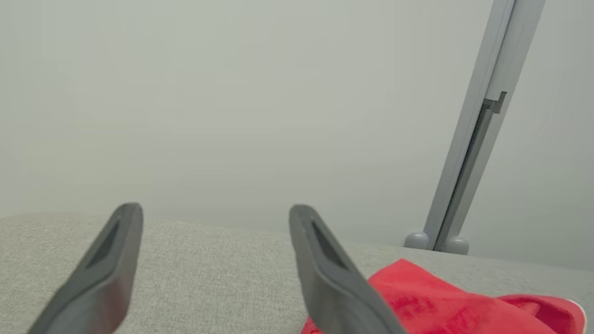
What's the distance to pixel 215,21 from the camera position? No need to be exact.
61 centimeters
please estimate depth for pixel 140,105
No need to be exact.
65 centimeters
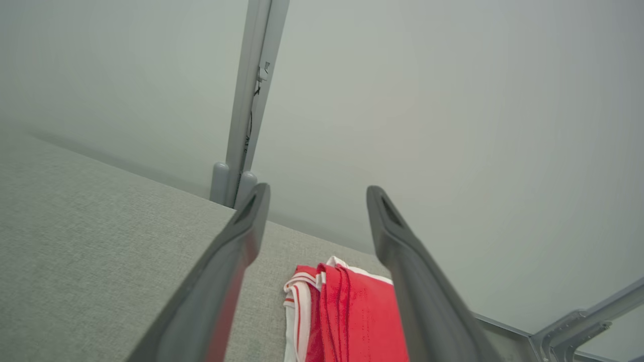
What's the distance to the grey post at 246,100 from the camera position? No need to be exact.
50 centimeters
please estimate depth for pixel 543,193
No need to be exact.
53 centimeters
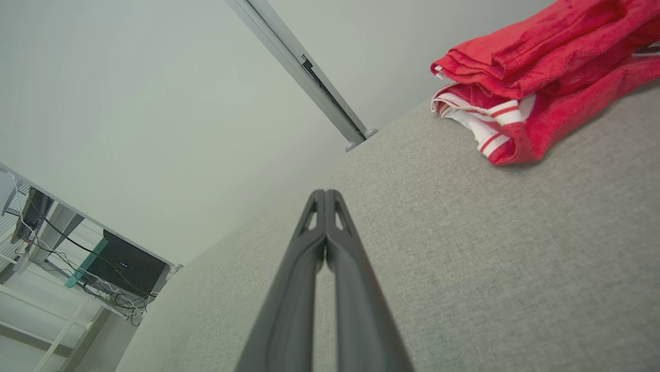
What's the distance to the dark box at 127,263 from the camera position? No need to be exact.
174 centimeters
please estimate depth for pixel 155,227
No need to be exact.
98 centimeters
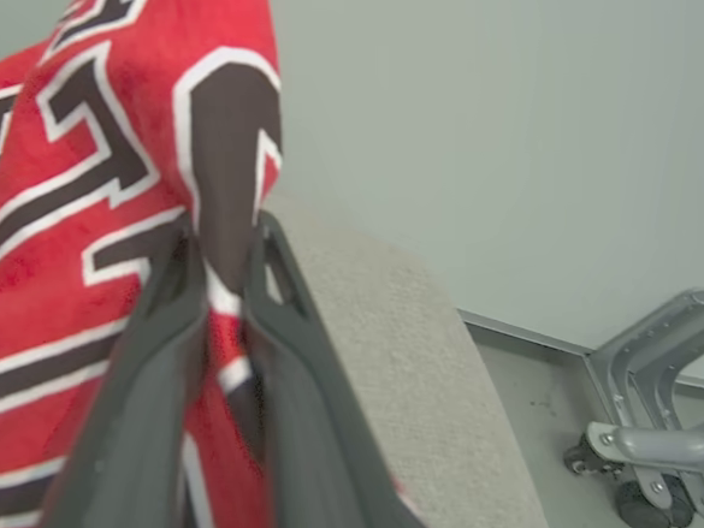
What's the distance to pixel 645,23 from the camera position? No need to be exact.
56 centimeters
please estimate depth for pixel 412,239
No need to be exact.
75 centimeters
